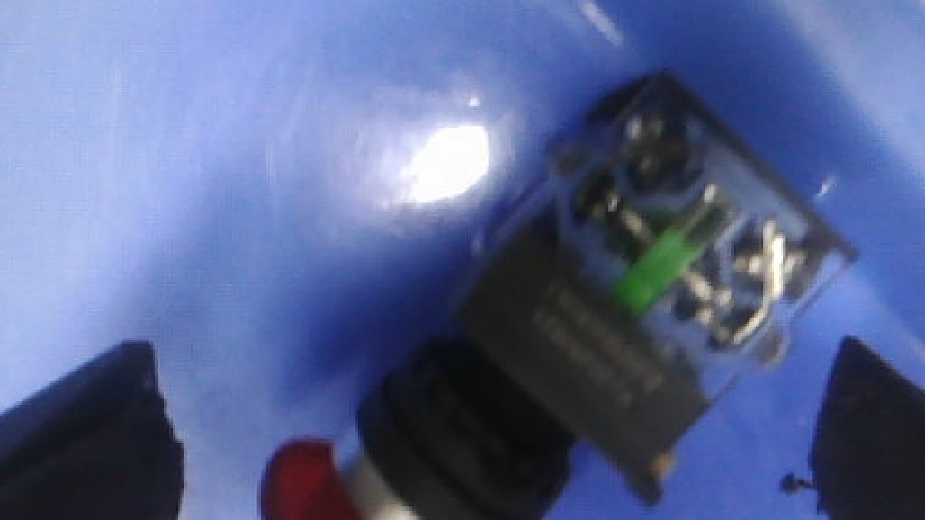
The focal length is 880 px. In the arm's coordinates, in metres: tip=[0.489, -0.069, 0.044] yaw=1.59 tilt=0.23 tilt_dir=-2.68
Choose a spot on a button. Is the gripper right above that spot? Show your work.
Button: pixel (526, 420)
Spot straight below the gripper: (503, 471)
Gap right in the image ≈ 0.003 m
Gap up in the image ≈ 0.011 m
Image right, in the arm's axes = (cos(yaw), sin(yaw)) = (cos(1.59), sin(1.59)) = (-0.019, 1.000)
Image up, in the arm's axes = (-sin(yaw), cos(yaw)) = (-1.000, -0.019)
Move = gap right × image right + gap up × image up = 0.003 × (-0.019, 1.000) + 0.011 × (-1.000, -0.019) = (-0.011, 0.003) m
Goal = tip + move = (0.489, -0.069) + (-0.011, 0.003) = (0.478, -0.066) m
Length of the move = √((-0.011)² + 0.003²) = 0.011 m
Lined up (within 0.02 m)? 0.011 < 0.02, so yes
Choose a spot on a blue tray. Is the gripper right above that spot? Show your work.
Blue tray: pixel (200, 58)
Spot straight below the gripper: (503, 471)
Gap right in the image ≈ -0.046 m
Gap up in the image ≈ 0.052 m
Image right, in the arm's axes = (cos(yaw), sin(yaw)) = (cos(1.59), sin(1.59)) = (-0.019, 1.000)
Image up, in the arm's axes = (-sin(yaw), cos(yaw)) = (-1.000, -0.019)
Move = gap right × image right + gap up × image up = -0.046 × (-0.019, 1.000) + 0.052 × (-1.000, -0.019) = (-0.051, -0.047) m
Goal = tip + move = (0.489, -0.069) + (-0.051, -0.047) = (0.438, -0.116) m
Length of the move = √((-0.051)² + (-0.047)²) = 0.069 m
Lined up (within 0.02 m)? 0.069 ≥ 0.02, so no
